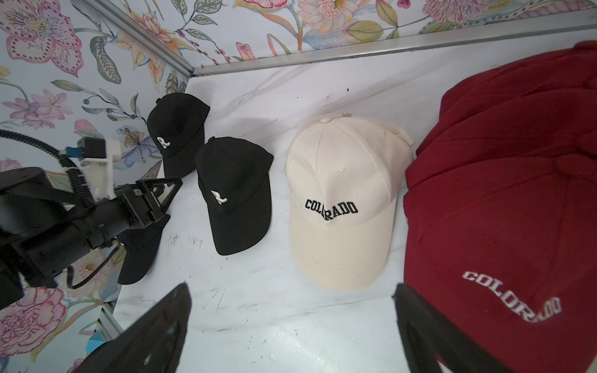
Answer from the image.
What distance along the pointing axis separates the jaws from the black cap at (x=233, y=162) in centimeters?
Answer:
31 cm
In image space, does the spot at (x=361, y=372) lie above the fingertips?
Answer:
no
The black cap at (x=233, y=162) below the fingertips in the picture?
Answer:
no
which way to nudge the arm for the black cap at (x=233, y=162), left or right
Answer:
left
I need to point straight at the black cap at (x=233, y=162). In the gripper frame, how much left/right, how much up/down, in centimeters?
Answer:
left 12 cm and down 7 cm
